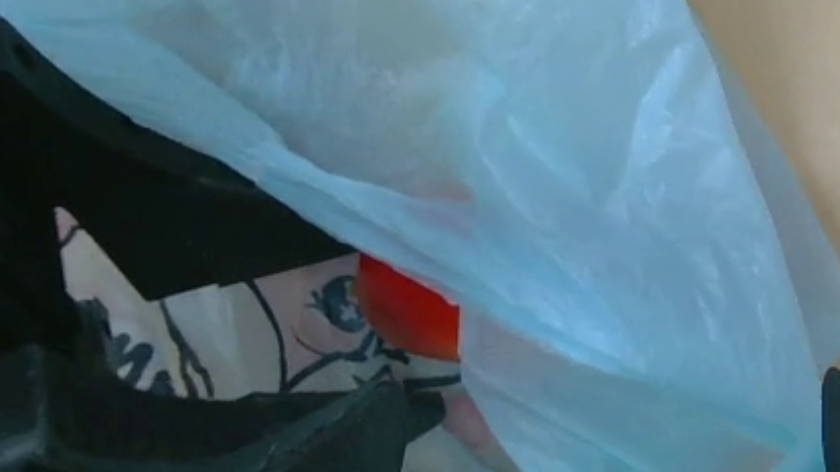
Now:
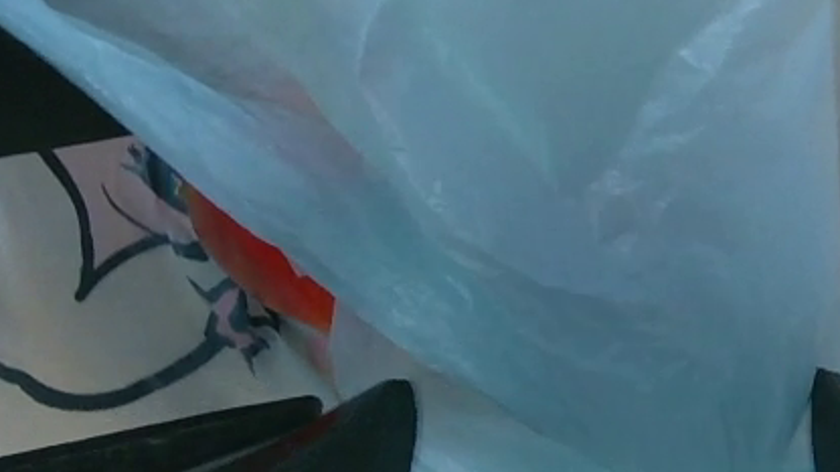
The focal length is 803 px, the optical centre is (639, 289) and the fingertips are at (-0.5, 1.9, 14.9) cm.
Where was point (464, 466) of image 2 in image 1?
[544, 426]
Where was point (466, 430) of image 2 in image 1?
[547, 393]
